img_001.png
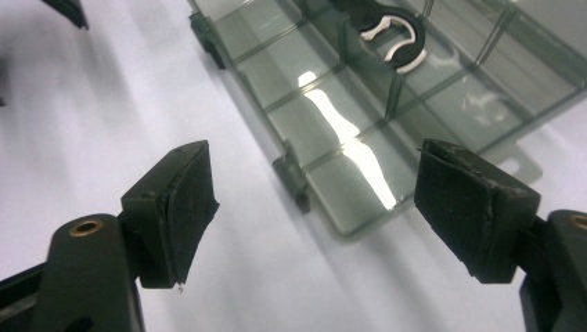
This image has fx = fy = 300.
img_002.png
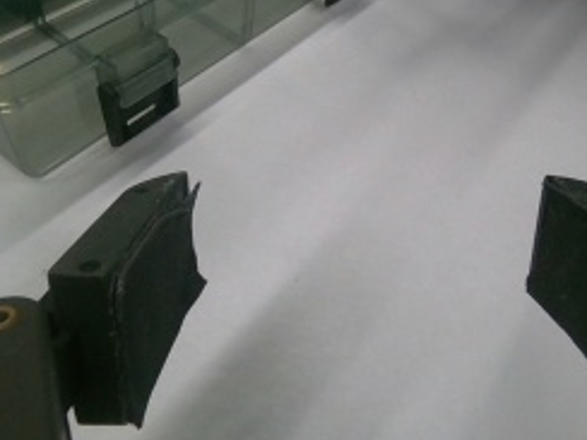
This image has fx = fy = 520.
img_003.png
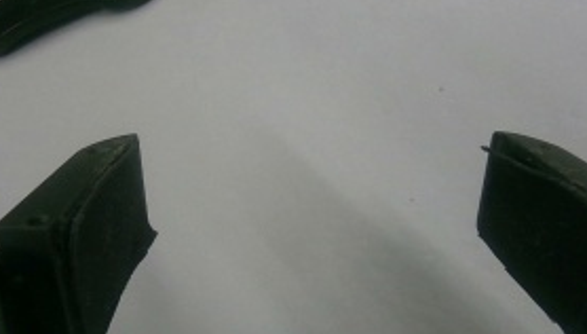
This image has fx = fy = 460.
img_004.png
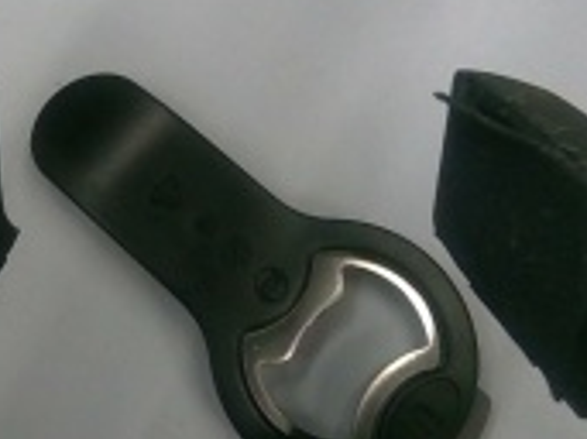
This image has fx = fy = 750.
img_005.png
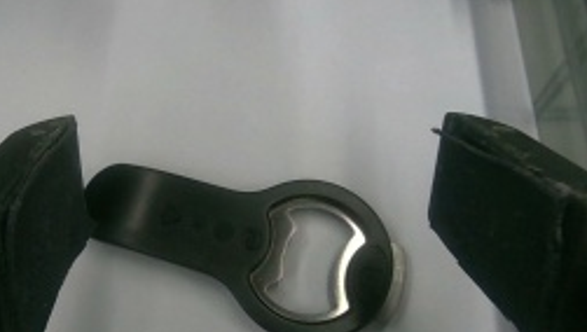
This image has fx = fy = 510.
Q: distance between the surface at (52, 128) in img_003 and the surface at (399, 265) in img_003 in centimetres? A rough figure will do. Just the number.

14

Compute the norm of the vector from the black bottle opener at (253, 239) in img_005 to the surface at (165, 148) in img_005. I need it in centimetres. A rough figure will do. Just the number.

5

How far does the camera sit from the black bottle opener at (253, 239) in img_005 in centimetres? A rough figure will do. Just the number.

14

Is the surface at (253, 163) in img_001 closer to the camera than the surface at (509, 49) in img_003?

no

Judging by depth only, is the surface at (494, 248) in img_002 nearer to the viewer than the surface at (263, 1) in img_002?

yes

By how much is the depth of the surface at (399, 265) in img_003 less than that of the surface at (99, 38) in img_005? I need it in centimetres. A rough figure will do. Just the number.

6

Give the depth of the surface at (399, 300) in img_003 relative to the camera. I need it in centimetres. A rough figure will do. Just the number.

13

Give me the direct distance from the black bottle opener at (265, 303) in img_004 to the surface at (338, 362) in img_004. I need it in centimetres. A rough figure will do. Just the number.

2

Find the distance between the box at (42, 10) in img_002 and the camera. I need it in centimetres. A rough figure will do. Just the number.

20

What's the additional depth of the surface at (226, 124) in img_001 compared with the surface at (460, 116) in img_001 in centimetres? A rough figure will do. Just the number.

3

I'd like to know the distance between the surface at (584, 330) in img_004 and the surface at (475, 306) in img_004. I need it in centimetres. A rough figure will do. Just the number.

6

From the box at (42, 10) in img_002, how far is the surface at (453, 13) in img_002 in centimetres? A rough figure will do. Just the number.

18

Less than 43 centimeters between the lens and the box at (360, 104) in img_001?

yes

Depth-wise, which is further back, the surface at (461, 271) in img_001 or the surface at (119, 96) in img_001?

surface at (119, 96) in img_001

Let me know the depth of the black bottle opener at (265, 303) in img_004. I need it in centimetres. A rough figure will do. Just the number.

14

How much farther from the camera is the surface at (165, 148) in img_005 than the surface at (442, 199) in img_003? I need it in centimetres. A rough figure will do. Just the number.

3

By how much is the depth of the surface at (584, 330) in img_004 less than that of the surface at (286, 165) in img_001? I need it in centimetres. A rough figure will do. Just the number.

6

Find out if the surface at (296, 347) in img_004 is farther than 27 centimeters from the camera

no

